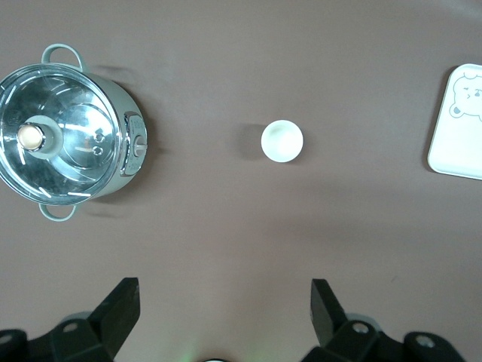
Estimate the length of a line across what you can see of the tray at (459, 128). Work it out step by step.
Real size: about 21.7 cm
Opposite edges: (453, 68), (453, 175)
Apparent size = 175 - 68 = 107 px
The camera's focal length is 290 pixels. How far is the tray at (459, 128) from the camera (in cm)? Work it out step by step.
Distance from the camera = focal length * real size / apparent size = 290 * 21.7 / 107 = 58.8 cm
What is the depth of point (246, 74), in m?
0.60
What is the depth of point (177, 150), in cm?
63.0
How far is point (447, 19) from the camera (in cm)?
57.4
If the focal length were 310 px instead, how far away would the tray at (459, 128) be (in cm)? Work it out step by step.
Distance from the camera = focal length * real size / apparent size = 310 * 21.7 / 107 = 62.9 cm
